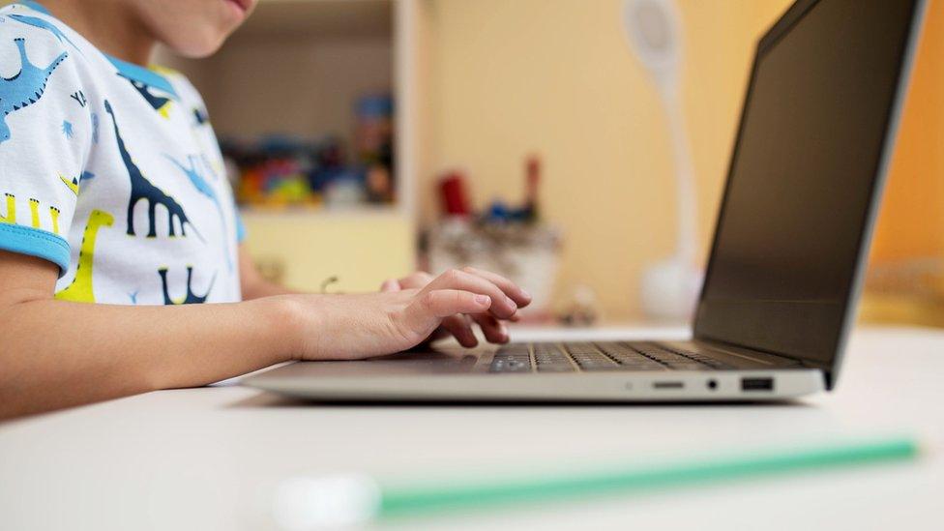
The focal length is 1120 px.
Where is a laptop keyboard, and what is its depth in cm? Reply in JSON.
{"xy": [597, 357], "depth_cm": 48.4}
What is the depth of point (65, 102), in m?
0.497
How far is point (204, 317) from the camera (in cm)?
46.8
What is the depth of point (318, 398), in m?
0.432
